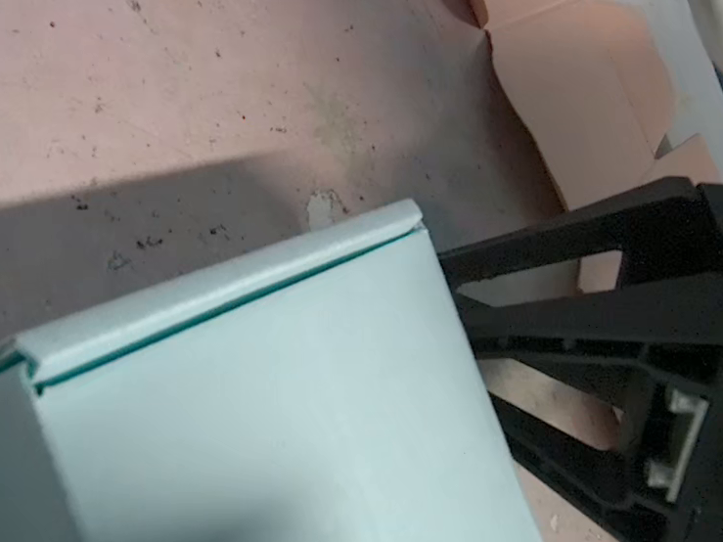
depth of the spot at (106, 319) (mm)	93
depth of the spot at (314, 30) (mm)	220
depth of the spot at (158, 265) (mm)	151
